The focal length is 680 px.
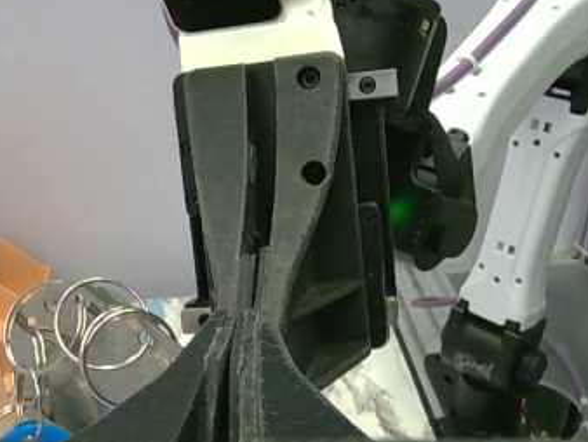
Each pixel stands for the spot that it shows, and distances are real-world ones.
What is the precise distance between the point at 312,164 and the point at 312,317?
0.154 ft

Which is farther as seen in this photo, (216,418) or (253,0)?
(253,0)

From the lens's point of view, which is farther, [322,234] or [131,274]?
[131,274]

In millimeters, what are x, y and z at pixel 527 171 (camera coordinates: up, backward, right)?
(40, -555, 188)

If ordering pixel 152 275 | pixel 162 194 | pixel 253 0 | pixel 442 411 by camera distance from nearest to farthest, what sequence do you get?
pixel 253 0, pixel 442 411, pixel 162 194, pixel 152 275

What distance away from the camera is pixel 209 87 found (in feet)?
0.735

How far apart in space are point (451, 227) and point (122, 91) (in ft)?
1.707

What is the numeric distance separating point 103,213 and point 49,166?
8.7 cm

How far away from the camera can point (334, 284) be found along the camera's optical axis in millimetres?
221

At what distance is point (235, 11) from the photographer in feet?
0.779

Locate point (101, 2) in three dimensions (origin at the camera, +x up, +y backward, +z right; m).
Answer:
(0.232, -0.724, -0.205)

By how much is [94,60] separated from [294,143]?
0.605 meters

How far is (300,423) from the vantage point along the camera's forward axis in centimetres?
8.4

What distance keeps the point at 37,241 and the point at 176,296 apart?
19.4 cm

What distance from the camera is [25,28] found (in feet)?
2.384

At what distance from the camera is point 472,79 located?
42.1 cm

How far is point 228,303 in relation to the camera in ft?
0.608

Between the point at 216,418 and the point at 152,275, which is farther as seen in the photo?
the point at 152,275

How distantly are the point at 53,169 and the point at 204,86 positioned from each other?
64.1 centimetres

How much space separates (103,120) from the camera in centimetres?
78.8

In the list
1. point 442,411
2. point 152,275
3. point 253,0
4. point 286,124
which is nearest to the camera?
point 286,124

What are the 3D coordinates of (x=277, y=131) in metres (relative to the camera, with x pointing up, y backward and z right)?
(0.028, -0.214, -0.005)

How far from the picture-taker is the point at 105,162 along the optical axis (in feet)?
2.668
